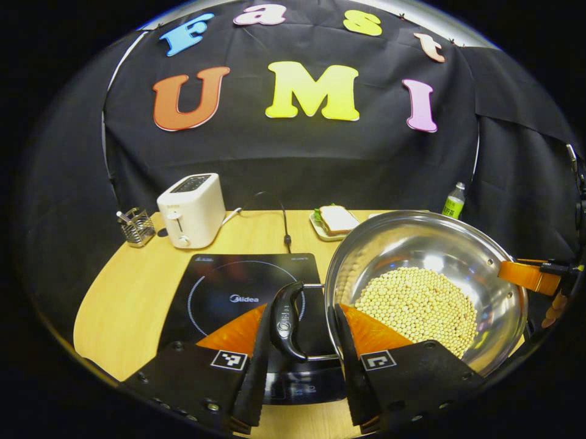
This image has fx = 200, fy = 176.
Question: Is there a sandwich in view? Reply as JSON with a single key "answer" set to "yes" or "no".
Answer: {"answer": "yes"}

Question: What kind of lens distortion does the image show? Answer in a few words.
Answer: Wide-angle fisheye distortion

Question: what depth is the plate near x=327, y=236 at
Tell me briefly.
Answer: 49.5 centimeters or so.

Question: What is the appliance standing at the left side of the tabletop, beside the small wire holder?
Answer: It is a white toaster.

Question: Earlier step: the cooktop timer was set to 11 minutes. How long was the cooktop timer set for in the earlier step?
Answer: The cooktop timer was set for 11 minutes.

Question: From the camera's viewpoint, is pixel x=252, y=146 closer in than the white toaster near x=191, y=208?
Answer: no

